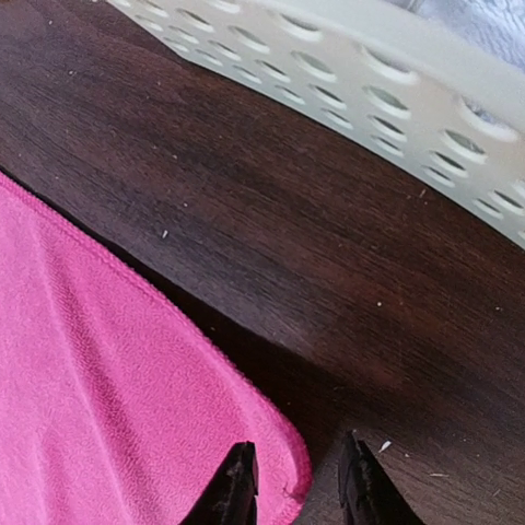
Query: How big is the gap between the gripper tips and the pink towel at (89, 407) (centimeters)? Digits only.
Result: 10
